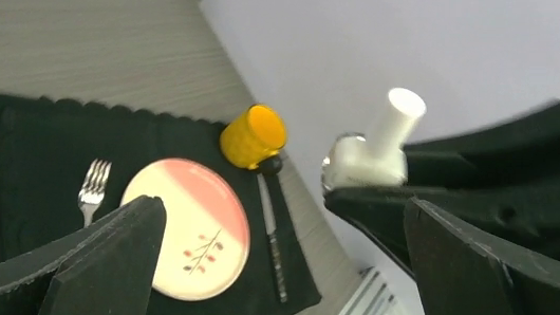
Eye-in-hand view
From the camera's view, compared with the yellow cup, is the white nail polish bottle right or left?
right
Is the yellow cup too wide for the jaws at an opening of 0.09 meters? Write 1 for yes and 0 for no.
1
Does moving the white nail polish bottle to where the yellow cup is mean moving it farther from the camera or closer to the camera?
farther
